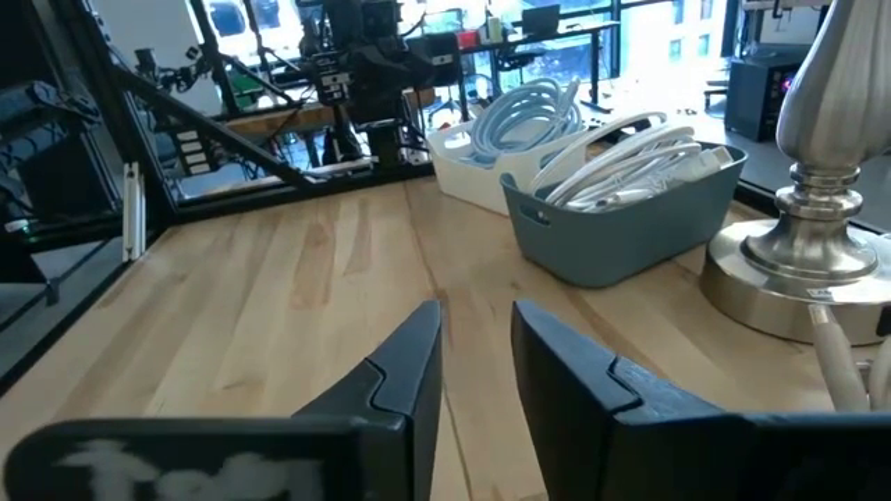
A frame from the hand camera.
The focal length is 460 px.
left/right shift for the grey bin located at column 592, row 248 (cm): right: 11
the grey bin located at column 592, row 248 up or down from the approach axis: down
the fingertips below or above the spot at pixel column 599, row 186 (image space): below
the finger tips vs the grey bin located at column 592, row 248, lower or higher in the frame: lower
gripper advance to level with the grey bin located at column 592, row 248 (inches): 10
